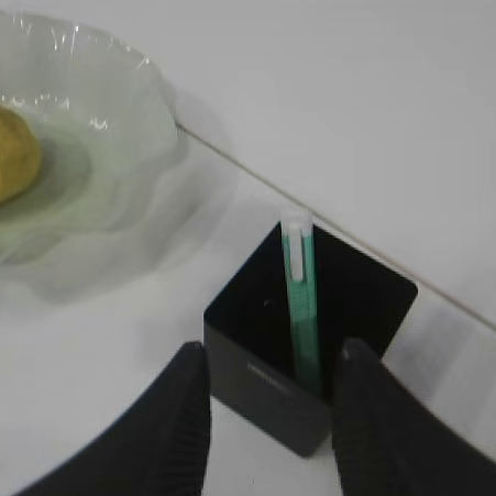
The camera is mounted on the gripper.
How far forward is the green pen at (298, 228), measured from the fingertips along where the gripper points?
about 0.13 meters
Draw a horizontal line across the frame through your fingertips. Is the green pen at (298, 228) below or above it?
above
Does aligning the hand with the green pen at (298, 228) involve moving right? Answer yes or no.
yes
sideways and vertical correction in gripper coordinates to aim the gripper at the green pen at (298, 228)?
0.02 meters right, 0.02 meters down
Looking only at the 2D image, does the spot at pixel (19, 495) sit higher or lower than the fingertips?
lower
